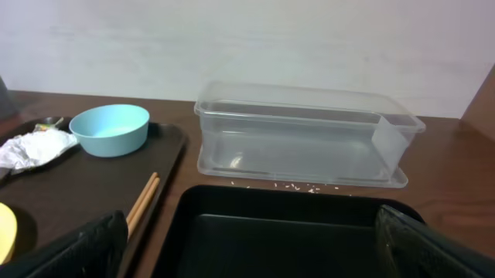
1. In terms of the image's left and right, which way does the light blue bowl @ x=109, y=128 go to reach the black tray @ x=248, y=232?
Right.
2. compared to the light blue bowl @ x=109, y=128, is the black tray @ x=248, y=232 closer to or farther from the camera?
Closer.
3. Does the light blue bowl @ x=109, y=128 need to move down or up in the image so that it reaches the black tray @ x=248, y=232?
Down.
